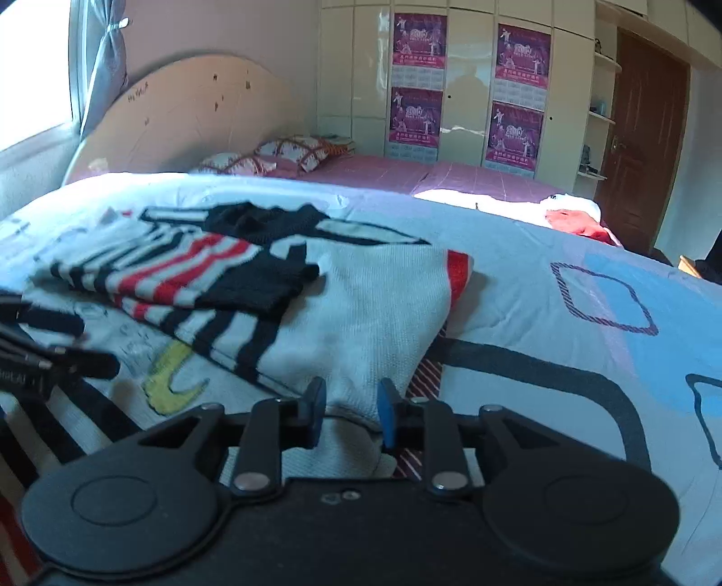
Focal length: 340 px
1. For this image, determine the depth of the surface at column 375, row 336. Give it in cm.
21.5 cm
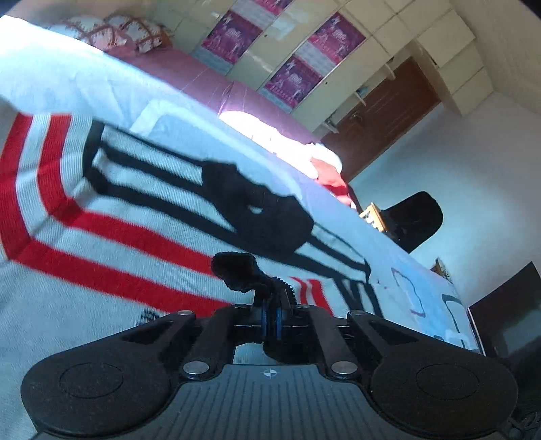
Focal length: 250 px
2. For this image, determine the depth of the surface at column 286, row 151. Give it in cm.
113.6 cm
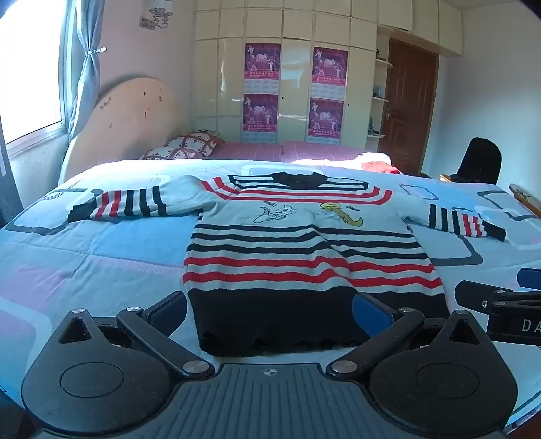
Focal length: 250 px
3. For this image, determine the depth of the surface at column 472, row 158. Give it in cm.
219.5 cm
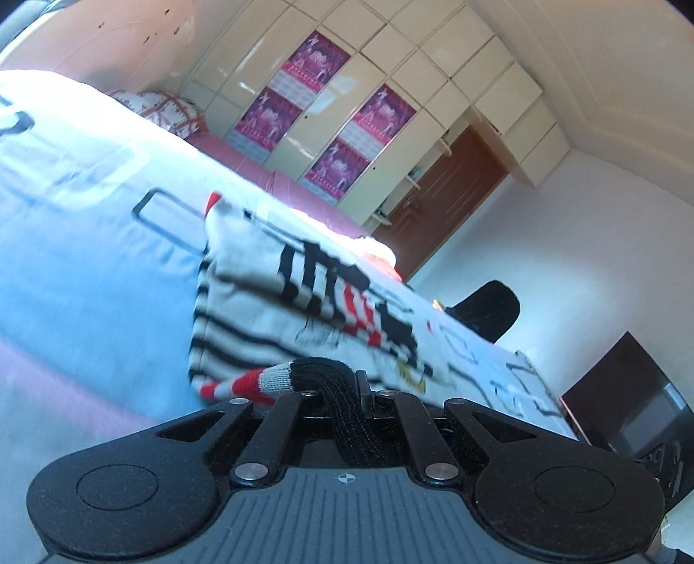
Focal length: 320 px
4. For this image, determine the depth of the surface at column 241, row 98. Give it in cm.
223.9 cm
